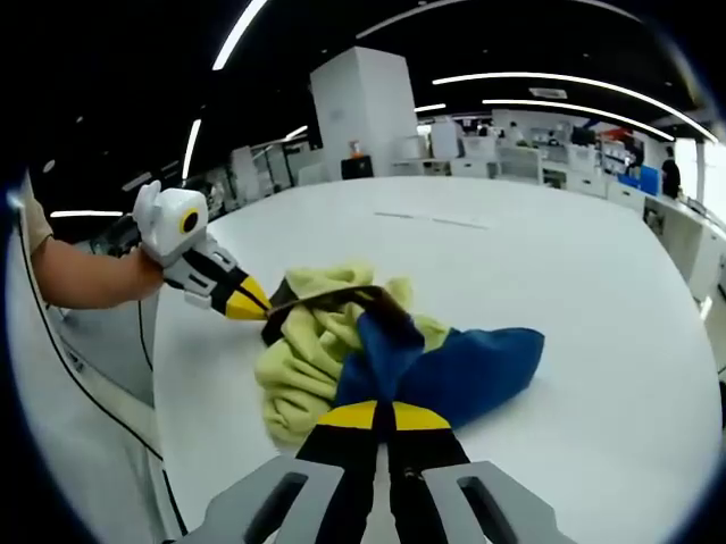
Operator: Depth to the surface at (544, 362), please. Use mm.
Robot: Approx. 142 millimeters
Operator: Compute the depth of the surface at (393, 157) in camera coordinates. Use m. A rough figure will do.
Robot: Approx. 2.79 meters
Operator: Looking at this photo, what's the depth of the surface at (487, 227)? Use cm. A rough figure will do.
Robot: Approx. 40 centimeters
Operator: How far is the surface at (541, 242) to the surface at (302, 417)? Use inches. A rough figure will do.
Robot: Approx. 16 inches
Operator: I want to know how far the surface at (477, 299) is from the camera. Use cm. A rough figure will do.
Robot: Approx. 23 centimeters
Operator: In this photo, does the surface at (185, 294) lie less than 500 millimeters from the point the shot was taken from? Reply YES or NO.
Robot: YES
